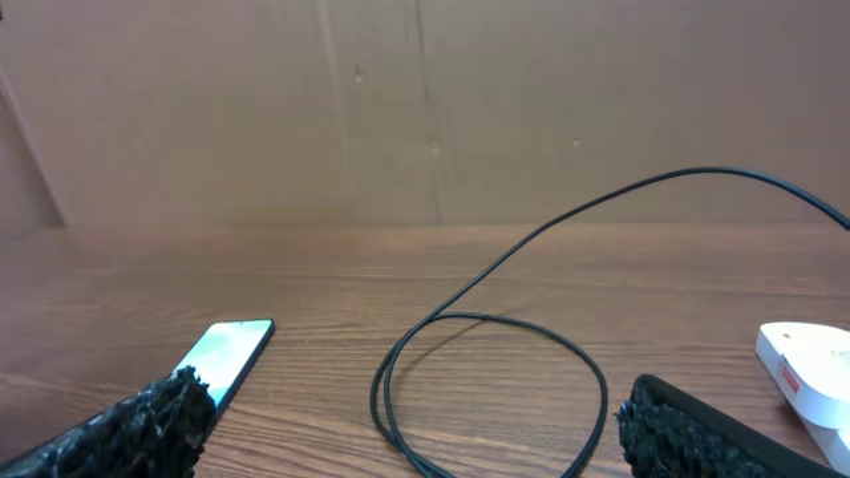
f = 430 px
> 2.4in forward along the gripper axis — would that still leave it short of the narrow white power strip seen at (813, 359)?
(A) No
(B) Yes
(B)
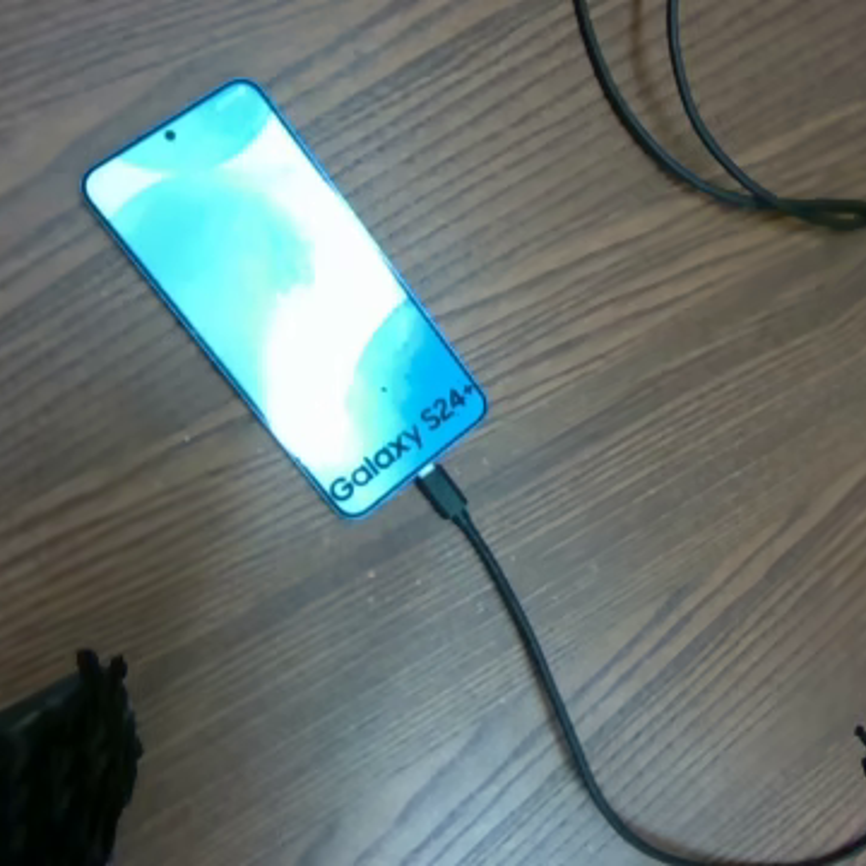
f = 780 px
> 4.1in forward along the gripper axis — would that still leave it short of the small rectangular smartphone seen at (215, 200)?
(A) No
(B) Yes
(B)
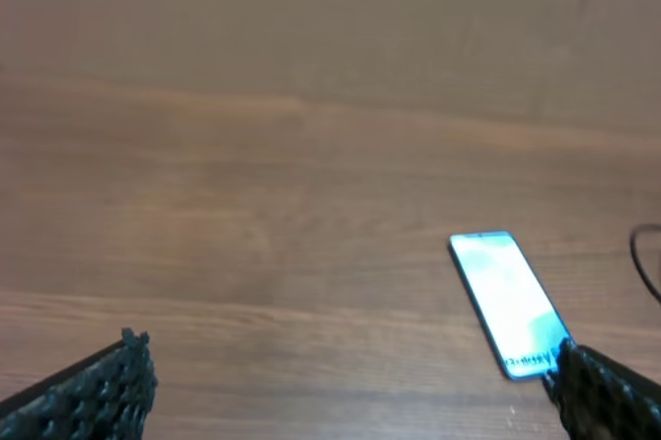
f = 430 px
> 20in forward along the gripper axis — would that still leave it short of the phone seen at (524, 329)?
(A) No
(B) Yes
(A)
